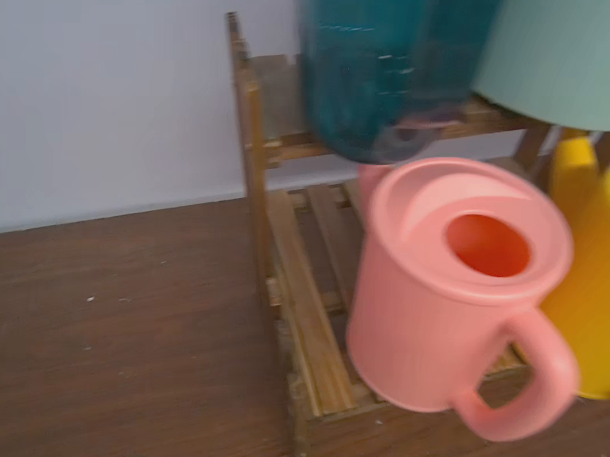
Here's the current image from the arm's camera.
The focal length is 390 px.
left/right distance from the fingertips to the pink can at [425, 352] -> 65mm to the right
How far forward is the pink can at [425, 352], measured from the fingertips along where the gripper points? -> ~92mm
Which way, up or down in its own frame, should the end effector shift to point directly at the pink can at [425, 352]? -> down
